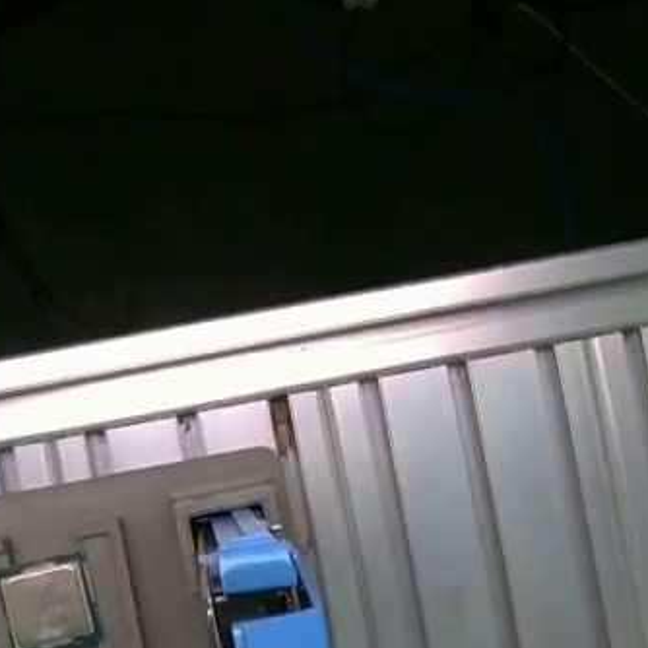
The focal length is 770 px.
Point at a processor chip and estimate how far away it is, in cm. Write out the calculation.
Pixel: (49, 602)
Edge pixels: (8, 617), (89, 597)
Span in the image = √((89 - 8)² + (617 - 597)²) = 83 px
True span ≈ 3.3 cm
Distance = focal length × true span / span in the image = 770 × 3.3 / 83 = 30.6 cm
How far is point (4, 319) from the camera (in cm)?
116.2
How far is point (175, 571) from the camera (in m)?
0.319
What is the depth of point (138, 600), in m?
0.318
